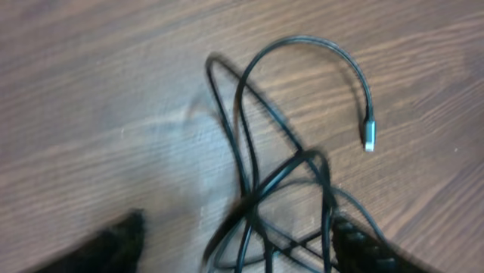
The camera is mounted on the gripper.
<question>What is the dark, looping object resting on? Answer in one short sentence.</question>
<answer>It is resting on a brown wood-grain surface.</answer>
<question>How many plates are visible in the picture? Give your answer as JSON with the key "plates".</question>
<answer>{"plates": 0}</answer>
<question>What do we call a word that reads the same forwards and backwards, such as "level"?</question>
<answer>A palindrome</answer>
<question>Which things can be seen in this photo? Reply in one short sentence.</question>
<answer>A tangled black cable on a wooden surface, with blurry dark gripper fingers at the bottom corners.</answer>
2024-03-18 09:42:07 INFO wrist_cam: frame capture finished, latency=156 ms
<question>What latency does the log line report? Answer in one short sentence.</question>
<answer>The log line reports a latency of 156 ms.</answer>
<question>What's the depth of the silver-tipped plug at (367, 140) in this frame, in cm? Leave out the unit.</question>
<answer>24.2</answer>
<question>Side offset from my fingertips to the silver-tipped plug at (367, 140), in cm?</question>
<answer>right: 12.4</answer>
